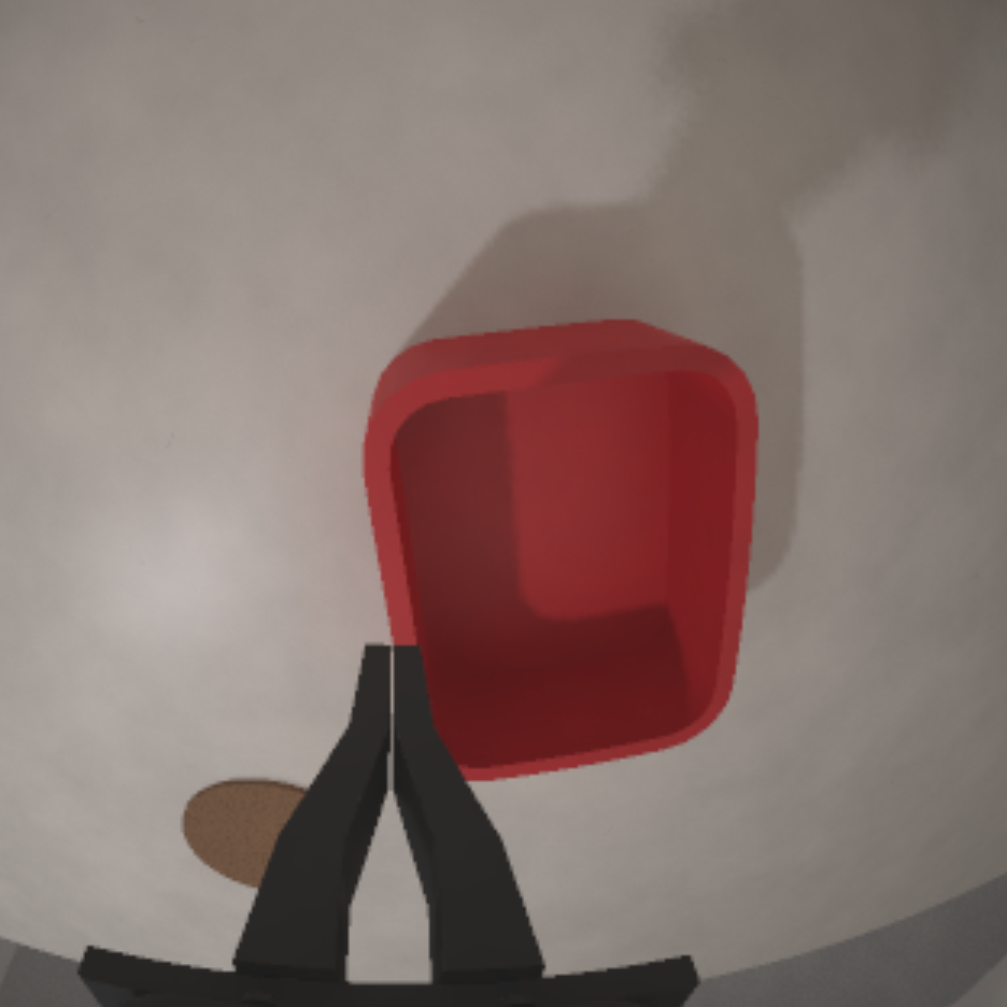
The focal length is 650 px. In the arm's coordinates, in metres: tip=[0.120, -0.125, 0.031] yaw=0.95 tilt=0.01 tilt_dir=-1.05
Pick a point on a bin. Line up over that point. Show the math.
Bin: at (566, 537)
Going straight down, the gripper lands at: (394, 589)
Offset right in the image ≈ 0.068 m
Offset up in the image ≈ -0.009 m (as if seen from straight overhead; perspective puts the point's pixel above the landing spot)
Image right, in the arm's axes = (cos(yaw), sin(yaw)) = (cos(0.95), sin(0.95)) = (0.582, 0.813)
Image up, in the arm's axes = (-sin(yaw), cos(yaw)) = (-0.813, 0.582)
Move = offset right × image right + offset up × image up = 0.068 × (0.582, 0.813) + (-0.009) × (-0.813, 0.582) = (0.047, 0.050) m
New position = tip + move = (0.120, -0.125) + (0.047, 0.050) = (0.167, -0.075) m
Distance to move = √(0.047² + 0.050²) = 0.069 m
Already lined up (within 0.02 m)? 0.069 ≥ 0.02, so no
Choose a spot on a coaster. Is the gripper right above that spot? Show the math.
Coaster: at (240, 824)
Going straight down, the gripper lands at: (394, 589)
Offset right in the image ≈ -0.082 m
Offset up in the image ≈ -0.189 m
Image right, in the arm's axes = (cos(yaw), sin(yaw)) = (cos(0.95), sin(0.95)) = (0.582, 0.813)
Image up, in the arm's axes = (-sin(yaw), cos(yaw)) = (-0.813, 0.582)
Move = offset right × image right + offset up × image up = -0.082 × (0.582, 0.813) + (-0.189) × (-0.813, 0.582) = (0.106, -0.177) m
New position = tip + move = (0.120, -0.125) + (0.106, -0.177) = (0.226, -0.302) m
Distance to move = √(0.106² + (-0.177)²) = 0.206 m
Lined up (within 0.02 m)? 0.206 ≥ 0.02, so no
